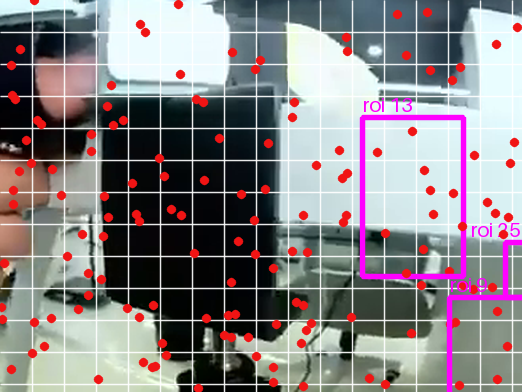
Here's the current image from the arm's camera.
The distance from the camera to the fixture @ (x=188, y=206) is 7.4 cm.
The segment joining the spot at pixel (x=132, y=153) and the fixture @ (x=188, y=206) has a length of 2.2 cm.
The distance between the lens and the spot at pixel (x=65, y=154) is 9.2 cm.
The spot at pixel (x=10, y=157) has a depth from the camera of 8.1 cm.
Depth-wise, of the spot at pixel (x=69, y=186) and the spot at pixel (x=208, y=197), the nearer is the spot at pixel (x=208, y=197).
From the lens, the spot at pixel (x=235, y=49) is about 8.7 cm away.
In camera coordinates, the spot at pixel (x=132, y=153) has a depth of 8.0 cm.
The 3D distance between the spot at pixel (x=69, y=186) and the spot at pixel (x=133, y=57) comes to 5.0 cm.
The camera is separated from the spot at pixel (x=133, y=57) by 6.9 cm.
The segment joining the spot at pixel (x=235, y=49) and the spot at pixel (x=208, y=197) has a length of 4.4 cm.
